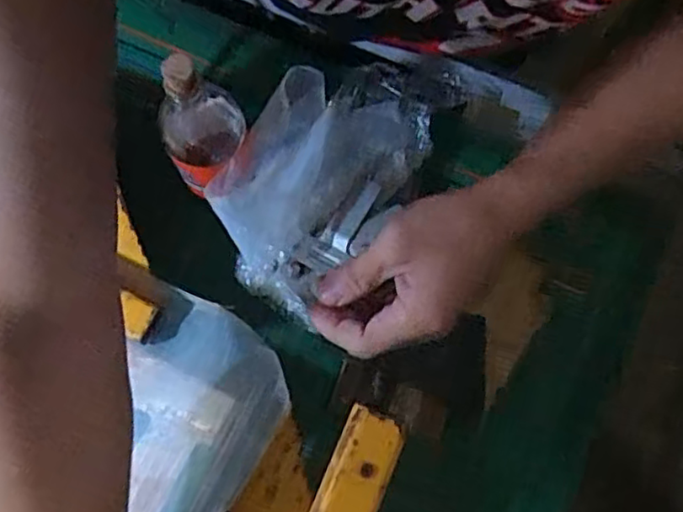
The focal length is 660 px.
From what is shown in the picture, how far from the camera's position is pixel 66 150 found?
10.86 inches

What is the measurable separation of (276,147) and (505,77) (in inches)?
9.65

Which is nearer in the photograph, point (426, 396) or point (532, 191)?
point (532, 191)

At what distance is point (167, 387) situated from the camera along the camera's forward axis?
48.7 cm

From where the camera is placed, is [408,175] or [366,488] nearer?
[366,488]

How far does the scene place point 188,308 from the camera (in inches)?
19.64

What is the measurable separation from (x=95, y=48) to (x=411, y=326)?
0.208 meters

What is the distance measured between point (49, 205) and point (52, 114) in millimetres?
38

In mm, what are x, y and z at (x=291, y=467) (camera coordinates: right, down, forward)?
(-37, 160, 494)

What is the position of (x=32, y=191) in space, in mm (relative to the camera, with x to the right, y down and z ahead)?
(-128, -27, 269)

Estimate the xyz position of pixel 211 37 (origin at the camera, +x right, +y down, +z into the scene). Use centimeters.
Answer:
(-12.7, -21.5, 64.2)

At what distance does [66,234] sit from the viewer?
28.5 centimetres

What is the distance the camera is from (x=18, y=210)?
0.886 ft

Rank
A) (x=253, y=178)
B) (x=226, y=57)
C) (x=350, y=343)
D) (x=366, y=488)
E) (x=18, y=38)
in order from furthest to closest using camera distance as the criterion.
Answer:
(x=226, y=57), (x=253, y=178), (x=350, y=343), (x=366, y=488), (x=18, y=38)

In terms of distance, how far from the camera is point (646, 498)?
1424mm

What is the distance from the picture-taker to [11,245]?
27.3cm

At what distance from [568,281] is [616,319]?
54 millimetres

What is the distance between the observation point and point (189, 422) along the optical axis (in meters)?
0.484

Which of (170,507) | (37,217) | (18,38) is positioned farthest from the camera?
(170,507)

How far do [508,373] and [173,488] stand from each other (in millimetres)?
286

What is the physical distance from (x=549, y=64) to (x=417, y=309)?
0.379 metres

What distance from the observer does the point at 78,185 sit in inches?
11.27

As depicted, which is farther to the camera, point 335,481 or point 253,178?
point 253,178
